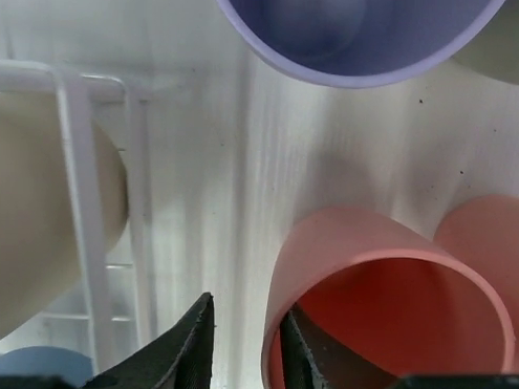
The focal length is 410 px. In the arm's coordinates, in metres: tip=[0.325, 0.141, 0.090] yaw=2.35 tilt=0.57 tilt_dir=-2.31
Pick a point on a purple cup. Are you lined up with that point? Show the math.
Purple cup: at (353, 40)
Spot straight below the gripper: (251, 240)
Gap right in the image ≈ 0.048 m
Gap up in the image ≈ 0.099 m
Image right, in the arm's axes = (cos(yaw), sin(yaw)) = (cos(2.35), sin(2.35)) = (-0.703, 0.711)
Image up, in the arm's axes = (-sin(yaw), cos(yaw)) = (-0.711, -0.703)
Move = gap right · image right + gap up · image up = 0.048 · (-0.703, 0.711) + 0.099 · (-0.711, -0.703) = (-0.104, -0.035) m
Target = tip + move = (0.325, 0.141) + (-0.104, -0.035) = (0.221, 0.106) m
Distance to move = √((-0.104)² + (-0.035)²) = 0.110 m
Lined up (within 0.02 m)? 0.110 ≥ 0.02, so no
